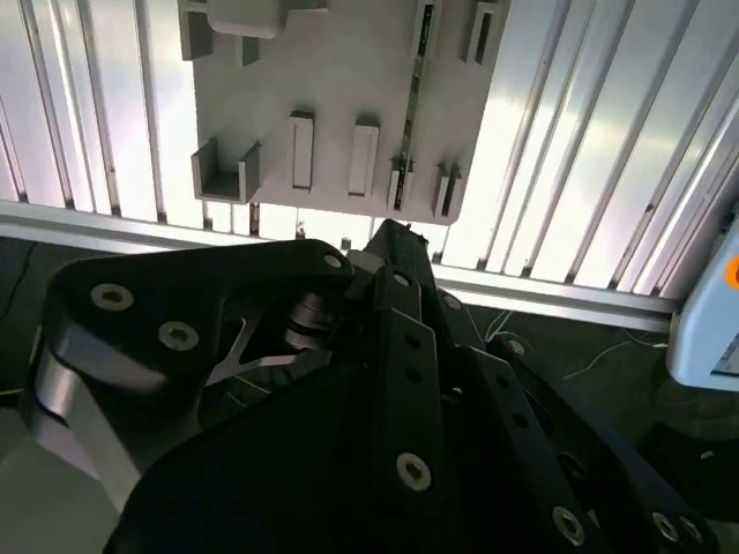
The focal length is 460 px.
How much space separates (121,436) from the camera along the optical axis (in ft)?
0.22

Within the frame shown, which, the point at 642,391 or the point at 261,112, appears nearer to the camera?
the point at 261,112

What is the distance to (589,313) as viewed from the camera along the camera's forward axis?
0.42m

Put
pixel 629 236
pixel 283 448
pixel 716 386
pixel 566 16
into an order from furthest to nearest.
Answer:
pixel 716 386 → pixel 629 236 → pixel 566 16 → pixel 283 448

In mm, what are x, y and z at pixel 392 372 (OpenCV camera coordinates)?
(4, 17, 81)

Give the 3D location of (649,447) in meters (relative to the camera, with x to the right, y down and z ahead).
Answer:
(1.079, 0.662, 1.732)

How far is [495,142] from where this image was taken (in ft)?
1.13

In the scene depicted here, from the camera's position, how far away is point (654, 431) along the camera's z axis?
1.68 meters

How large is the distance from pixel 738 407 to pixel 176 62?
2.02m

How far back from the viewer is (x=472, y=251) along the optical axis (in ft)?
1.29

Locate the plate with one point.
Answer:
(335, 69)

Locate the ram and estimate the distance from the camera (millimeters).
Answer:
(411, 104), 323 millimeters

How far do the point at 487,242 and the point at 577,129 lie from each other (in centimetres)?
11.1

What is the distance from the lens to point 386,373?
8.0 centimetres

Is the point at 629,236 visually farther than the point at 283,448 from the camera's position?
Yes

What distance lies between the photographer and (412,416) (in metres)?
0.07

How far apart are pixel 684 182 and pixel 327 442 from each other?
0.39m

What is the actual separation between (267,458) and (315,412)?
0.042ft

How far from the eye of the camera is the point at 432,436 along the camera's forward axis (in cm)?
7.2
